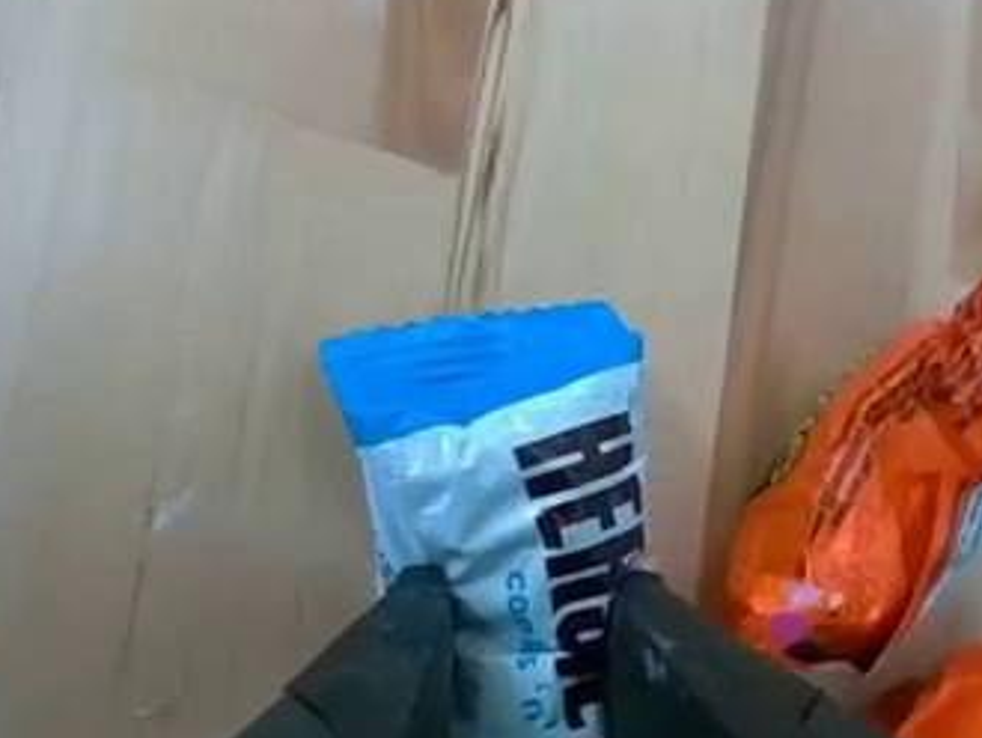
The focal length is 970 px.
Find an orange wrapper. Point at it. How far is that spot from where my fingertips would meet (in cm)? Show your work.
Where the fingertips would meet: at (533, 622), depth ≈ 11.0 cm
Orange wrapper: at (918, 435), depth ≈ 12.5 cm
Ahead = object depth − fingertip depth = 12.5 − 11.0 = 1.5 cm
Right of the fingertips ≈ 5.2 cm
Down from the fingertips ≈ -2.1 cm
Total distance = √(ahead² + right² + down²) = √(1.5² + 5.2² + (-2.1)²) = 5.8 cm
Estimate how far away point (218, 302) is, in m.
0.104
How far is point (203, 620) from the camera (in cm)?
10.3
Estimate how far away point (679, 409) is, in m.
0.132
